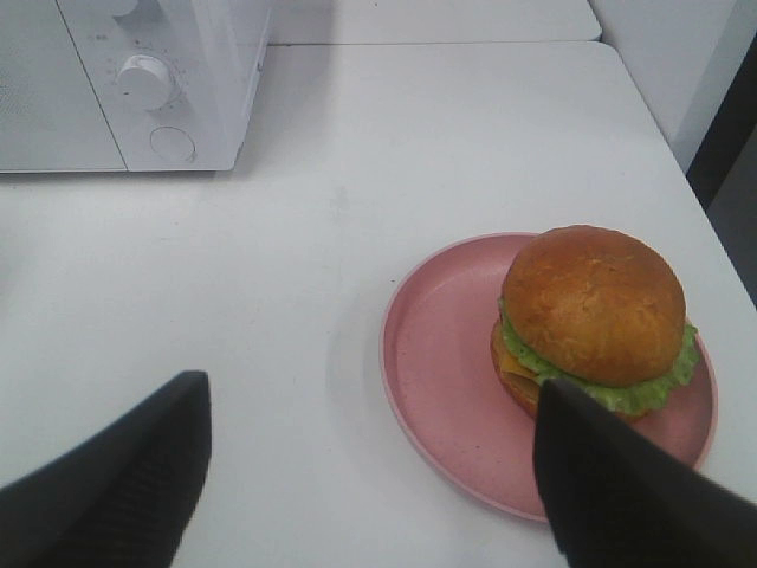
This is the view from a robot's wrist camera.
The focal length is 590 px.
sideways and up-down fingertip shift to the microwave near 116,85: Left: 19 centimetres, up: 4 centimetres.
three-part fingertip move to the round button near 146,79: Left: 16 centimetres, up: 4 centimetres, forward: 35 centimetres.
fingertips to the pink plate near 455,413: 26 centimetres.
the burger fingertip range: 23 centimetres.
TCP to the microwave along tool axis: 37 centimetres.
